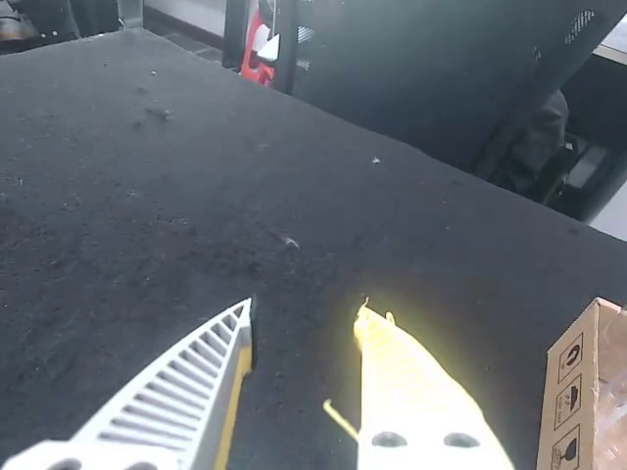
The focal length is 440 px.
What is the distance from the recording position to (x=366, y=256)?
325 mm

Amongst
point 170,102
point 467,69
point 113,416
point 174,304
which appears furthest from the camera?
point 467,69

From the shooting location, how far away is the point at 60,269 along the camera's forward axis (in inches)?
10.20

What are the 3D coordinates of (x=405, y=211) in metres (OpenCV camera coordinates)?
(0.088, -0.016, 0.378)

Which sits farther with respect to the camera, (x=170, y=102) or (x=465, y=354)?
(x=170, y=102)

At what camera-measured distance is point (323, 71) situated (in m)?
0.600

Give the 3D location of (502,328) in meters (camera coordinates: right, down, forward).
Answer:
(0.134, 0.066, 0.299)

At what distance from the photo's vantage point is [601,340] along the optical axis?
9.71 inches

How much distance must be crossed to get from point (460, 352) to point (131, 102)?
35.1 centimetres

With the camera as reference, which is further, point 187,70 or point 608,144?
point 608,144

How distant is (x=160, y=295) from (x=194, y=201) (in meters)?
0.092

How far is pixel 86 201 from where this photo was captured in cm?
30.6

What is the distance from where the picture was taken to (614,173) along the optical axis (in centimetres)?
163.9

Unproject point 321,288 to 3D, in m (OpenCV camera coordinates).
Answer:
(0.013, 0.038, 0.292)

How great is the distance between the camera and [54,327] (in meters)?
0.232

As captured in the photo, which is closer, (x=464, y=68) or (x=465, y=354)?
(x=465, y=354)

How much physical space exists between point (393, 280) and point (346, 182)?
114 millimetres

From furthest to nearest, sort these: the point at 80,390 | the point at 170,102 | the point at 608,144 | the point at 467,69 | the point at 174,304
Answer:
the point at 608,144 → the point at 467,69 → the point at 170,102 → the point at 174,304 → the point at 80,390

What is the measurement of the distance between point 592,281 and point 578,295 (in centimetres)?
2.9

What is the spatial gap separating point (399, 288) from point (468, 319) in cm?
4.9

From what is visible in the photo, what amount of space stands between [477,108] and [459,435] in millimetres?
555

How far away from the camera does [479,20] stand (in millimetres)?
500

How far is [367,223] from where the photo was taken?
0.354 meters
